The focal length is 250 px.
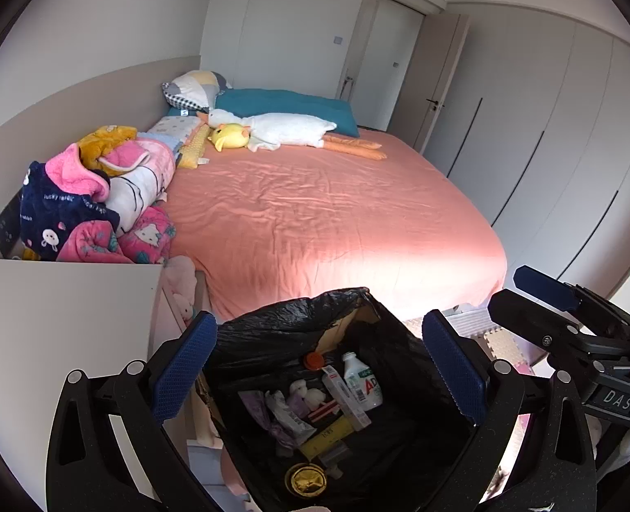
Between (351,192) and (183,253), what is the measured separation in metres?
0.752

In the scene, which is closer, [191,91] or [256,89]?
[191,91]

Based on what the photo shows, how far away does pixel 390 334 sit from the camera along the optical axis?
41.9cm

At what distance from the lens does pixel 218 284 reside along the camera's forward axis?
71.4 cm

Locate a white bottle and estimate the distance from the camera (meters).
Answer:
(361,383), 0.483 meters

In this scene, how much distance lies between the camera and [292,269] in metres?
0.773

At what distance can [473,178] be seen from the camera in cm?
187.0

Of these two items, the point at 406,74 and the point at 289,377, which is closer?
the point at 289,377

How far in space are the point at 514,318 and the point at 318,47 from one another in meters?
2.943

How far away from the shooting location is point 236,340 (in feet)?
1.171

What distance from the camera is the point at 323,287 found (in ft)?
2.713

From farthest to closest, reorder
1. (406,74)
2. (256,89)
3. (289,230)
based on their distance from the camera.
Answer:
(406,74)
(256,89)
(289,230)

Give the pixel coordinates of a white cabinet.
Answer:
(66, 316)

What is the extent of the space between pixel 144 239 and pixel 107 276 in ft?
1.036

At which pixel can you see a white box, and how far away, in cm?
(345,398), 45.4 cm

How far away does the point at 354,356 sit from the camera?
20.58 inches

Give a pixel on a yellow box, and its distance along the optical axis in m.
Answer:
(326, 437), 0.399 m

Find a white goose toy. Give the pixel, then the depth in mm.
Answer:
(279, 129), 1278 mm

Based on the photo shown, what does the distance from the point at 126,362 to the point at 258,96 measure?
1.753 meters

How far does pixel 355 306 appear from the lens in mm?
458

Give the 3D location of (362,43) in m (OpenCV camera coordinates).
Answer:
(0.693, -3.227, 2.784)

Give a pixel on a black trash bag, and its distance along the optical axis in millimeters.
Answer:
(279,336), 399 millimeters

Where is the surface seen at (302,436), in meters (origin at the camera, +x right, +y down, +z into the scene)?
(-0.025, 0.328, 0.374)
